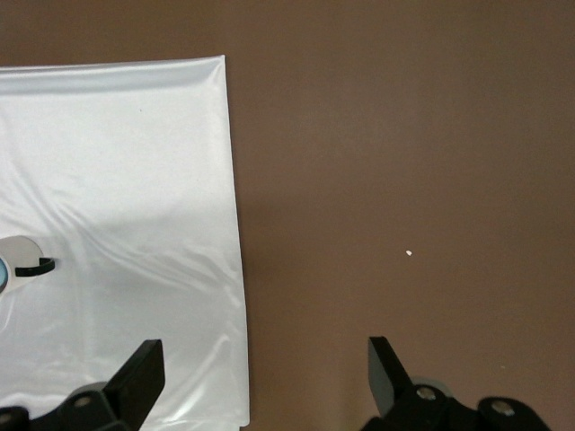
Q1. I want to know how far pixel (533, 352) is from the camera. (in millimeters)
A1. 644 millimetres

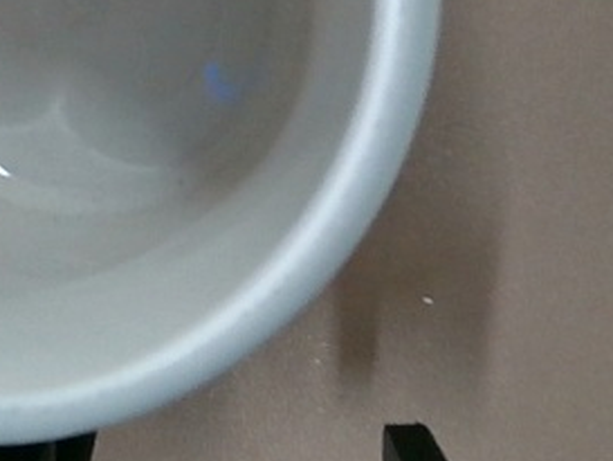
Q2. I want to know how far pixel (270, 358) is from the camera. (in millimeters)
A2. 180 millimetres

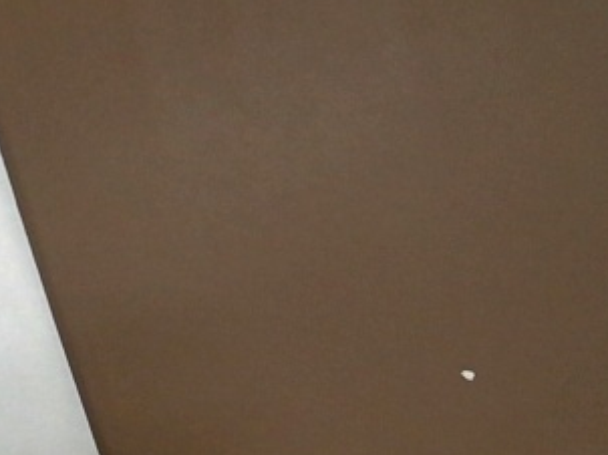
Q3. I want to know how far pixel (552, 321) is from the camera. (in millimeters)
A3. 644 millimetres

